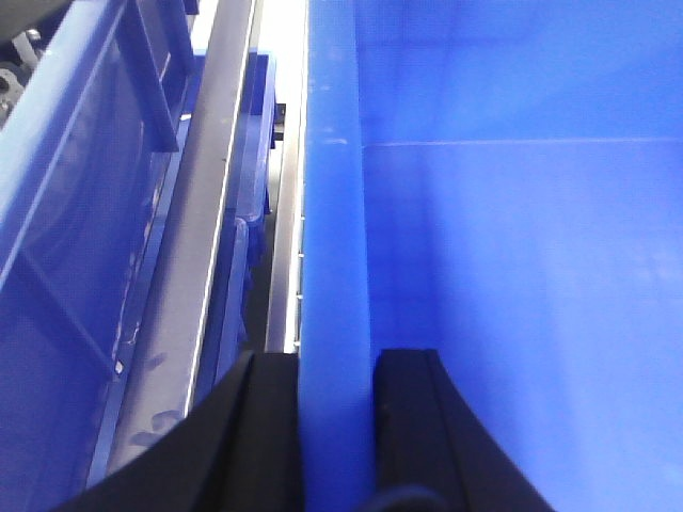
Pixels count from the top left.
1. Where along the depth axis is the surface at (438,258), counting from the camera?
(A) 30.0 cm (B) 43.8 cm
A
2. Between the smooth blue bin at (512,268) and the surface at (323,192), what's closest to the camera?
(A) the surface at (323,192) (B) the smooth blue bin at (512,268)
A
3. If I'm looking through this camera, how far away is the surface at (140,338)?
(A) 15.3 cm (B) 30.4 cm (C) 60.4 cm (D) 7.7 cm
B
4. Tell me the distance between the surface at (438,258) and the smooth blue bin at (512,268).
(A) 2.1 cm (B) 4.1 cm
B
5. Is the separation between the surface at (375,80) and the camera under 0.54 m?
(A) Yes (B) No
A
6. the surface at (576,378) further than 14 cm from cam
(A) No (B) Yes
B
